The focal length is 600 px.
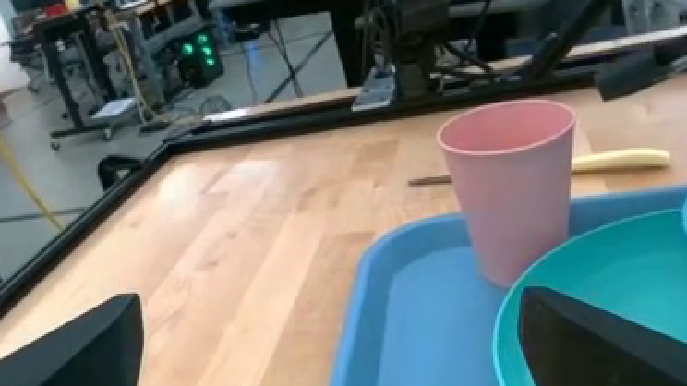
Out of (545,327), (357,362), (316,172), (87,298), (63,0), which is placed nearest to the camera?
(545,327)

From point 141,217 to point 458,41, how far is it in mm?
533

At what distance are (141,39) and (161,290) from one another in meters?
4.268

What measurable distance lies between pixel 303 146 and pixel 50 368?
69.7 cm

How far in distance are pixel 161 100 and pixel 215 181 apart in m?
4.081

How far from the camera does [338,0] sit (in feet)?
3.855

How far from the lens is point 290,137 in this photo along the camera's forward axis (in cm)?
80.6

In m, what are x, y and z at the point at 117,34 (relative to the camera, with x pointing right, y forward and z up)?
(-1.642, 4.196, 1.155)

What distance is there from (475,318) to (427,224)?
3.99 inches

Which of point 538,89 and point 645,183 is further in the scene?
point 538,89

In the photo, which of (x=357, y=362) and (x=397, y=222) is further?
(x=397, y=222)

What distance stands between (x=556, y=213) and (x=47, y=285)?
0.474 m

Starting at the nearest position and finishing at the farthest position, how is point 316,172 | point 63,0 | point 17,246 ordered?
1. point 316,172
2. point 17,246
3. point 63,0

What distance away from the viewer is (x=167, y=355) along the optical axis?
0.425 metres

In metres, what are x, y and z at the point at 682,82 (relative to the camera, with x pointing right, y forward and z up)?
(0.349, 0.668, 0.115)

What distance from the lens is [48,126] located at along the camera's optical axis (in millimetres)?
4683

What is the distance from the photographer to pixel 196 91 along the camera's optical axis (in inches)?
184.71

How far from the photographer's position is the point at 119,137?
400.6cm

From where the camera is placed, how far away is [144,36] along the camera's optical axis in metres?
4.543

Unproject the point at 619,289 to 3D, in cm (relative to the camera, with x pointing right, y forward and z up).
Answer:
(15.8, 36.5, -5.6)

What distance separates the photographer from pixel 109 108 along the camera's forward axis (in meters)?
4.328

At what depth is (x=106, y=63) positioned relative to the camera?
174.01 inches

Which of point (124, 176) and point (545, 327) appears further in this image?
point (124, 176)
